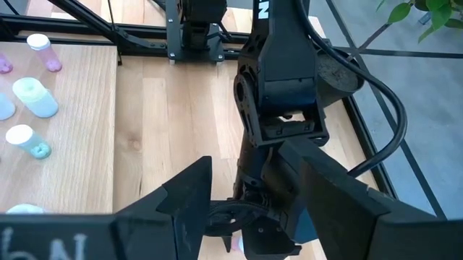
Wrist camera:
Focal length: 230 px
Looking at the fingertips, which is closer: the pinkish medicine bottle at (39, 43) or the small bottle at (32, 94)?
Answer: The small bottle
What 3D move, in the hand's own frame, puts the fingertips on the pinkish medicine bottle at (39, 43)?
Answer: Left by 0.309 m, up by 0.055 m, forward by 0.278 m
